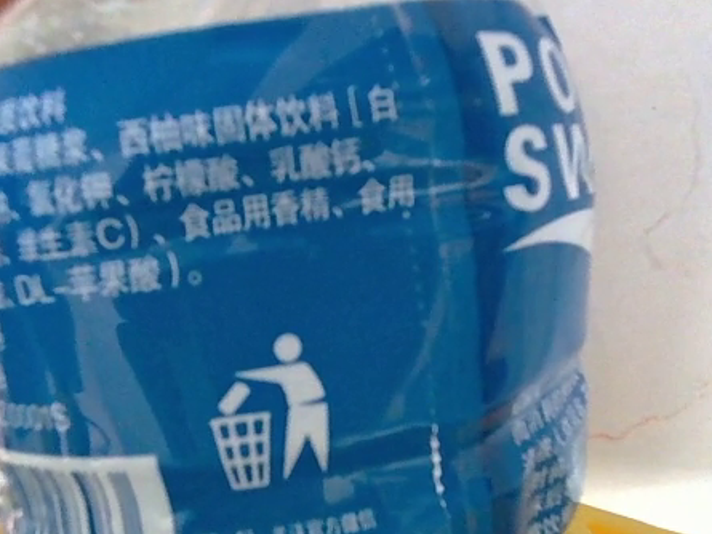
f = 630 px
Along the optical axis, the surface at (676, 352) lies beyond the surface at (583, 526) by 2.4cm.
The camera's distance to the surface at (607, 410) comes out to 10.5cm.
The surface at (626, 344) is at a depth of 10.3cm.
